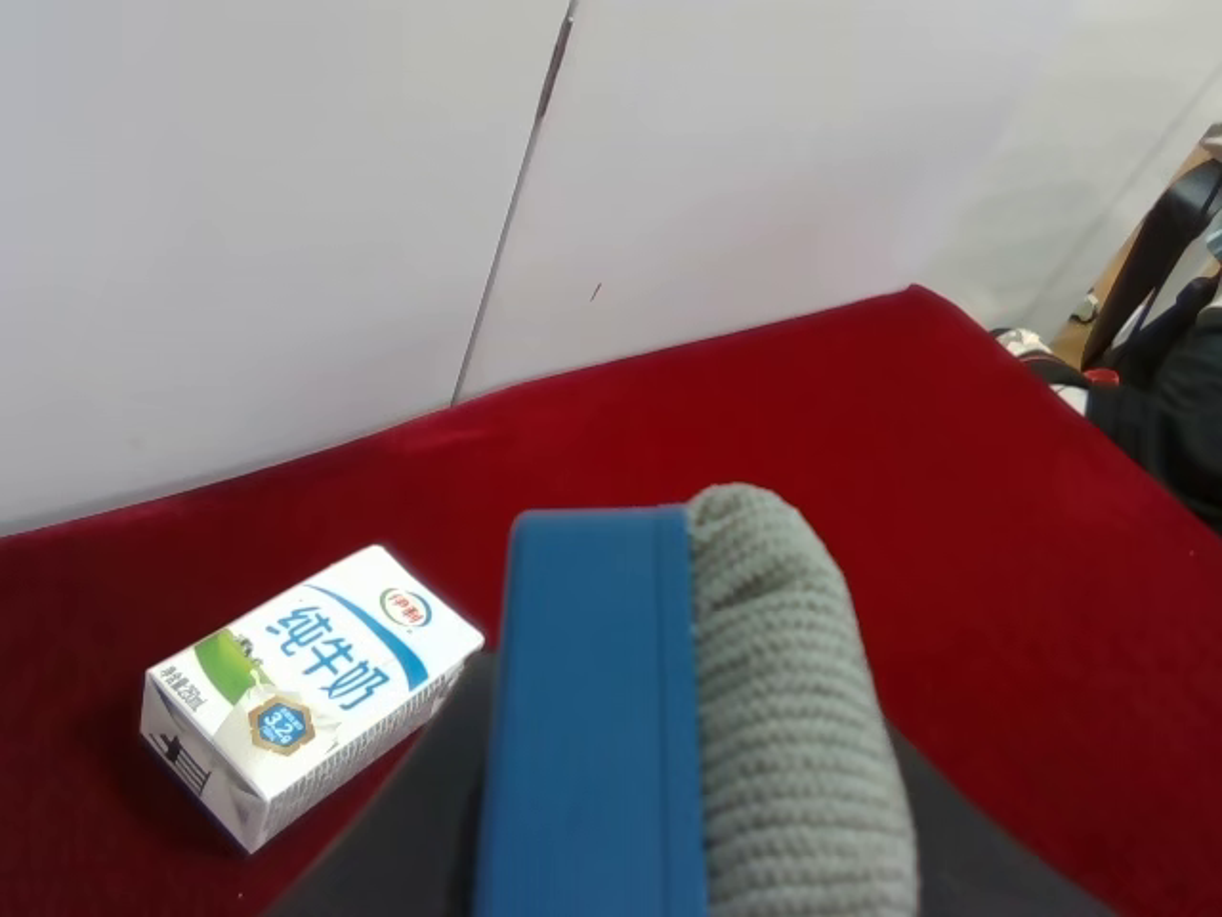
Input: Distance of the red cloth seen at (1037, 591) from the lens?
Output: 658 millimeters
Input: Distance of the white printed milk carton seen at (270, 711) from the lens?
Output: 399 millimeters
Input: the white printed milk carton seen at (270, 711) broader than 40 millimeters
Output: yes
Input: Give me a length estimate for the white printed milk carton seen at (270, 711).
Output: 109 millimeters
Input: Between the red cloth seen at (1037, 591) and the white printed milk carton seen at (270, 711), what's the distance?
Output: 439 millimeters
